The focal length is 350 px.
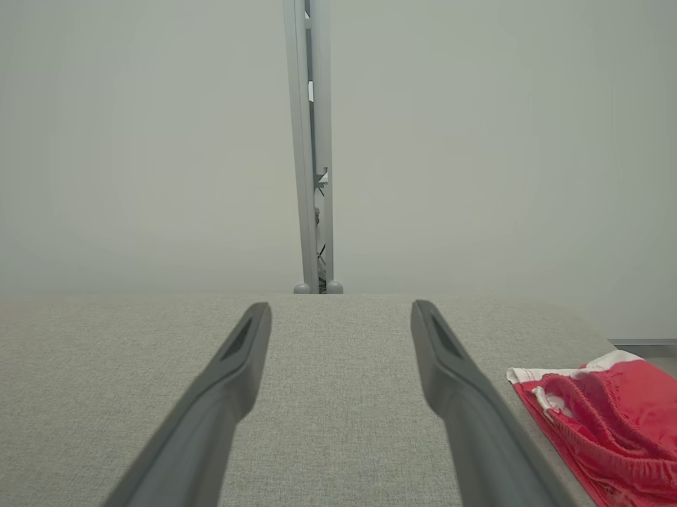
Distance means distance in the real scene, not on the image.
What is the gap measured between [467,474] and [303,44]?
0.72 metres

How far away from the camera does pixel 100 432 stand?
268mm

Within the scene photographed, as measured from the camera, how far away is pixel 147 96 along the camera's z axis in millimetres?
671

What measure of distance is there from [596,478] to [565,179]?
2.132 feet

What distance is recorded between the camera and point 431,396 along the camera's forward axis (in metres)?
0.08

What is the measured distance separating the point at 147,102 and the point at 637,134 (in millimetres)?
950

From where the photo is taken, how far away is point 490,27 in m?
0.63

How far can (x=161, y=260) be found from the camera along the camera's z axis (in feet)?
2.60

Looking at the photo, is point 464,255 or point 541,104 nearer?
point 541,104

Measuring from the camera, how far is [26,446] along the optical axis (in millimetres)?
254

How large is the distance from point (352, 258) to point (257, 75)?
16.11 inches

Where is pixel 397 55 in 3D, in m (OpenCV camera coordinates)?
(0.105, -0.355, 0.654)

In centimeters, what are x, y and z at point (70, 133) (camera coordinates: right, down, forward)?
(-53.0, -23.7, 69.1)

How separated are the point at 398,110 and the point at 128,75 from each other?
1.659ft

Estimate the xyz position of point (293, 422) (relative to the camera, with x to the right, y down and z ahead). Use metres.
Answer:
(-0.037, 0.140, 0.277)

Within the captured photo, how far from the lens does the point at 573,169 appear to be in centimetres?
71.3

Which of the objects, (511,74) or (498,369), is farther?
(511,74)

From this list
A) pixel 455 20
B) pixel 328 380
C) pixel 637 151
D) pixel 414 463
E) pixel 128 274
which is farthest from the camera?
pixel 128 274

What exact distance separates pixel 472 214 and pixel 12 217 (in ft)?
3.28

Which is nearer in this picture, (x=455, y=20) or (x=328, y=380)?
(x=328, y=380)

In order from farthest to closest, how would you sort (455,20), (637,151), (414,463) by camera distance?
(637,151)
(455,20)
(414,463)

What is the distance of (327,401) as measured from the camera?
0.30 m

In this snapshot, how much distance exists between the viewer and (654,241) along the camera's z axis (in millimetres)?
759
